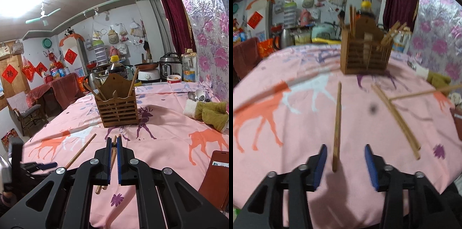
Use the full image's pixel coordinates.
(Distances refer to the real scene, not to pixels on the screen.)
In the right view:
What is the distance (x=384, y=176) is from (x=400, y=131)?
131 mm

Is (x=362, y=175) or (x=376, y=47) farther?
(x=376, y=47)

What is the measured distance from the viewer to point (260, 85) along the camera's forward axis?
23.7 cm

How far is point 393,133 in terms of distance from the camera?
0.174 meters

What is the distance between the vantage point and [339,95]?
0.767 feet

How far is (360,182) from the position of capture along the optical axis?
0.371ft

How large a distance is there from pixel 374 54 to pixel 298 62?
28.0cm

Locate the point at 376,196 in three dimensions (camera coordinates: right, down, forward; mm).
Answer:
(36, 99, 101)

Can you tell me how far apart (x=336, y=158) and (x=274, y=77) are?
308 millimetres

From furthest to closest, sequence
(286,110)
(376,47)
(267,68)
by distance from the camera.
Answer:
(267,68) → (376,47) → (286,110)

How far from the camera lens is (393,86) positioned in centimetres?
29.4

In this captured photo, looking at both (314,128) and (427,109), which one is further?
(427,109)

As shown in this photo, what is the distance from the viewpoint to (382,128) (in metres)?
0.181

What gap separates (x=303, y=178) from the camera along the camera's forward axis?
2.51 inches

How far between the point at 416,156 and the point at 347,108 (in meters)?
0.154

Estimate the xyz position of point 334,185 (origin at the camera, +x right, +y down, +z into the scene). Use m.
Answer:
(-0.016, 0.084, 0.108)

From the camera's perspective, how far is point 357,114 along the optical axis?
7.78 inches
